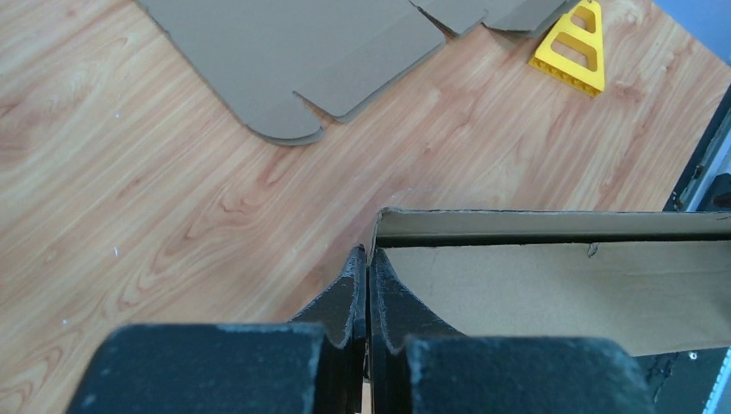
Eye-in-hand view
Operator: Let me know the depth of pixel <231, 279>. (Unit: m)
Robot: 0.329
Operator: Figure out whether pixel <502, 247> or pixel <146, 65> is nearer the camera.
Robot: pixel <502, 247>
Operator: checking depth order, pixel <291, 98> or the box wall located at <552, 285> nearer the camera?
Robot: box wall located at <552, 285>
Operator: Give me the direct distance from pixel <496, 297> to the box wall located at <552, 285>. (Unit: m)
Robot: 0.036
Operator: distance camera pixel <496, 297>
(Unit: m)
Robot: 0.193
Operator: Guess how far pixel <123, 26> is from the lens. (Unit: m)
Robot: 0.358
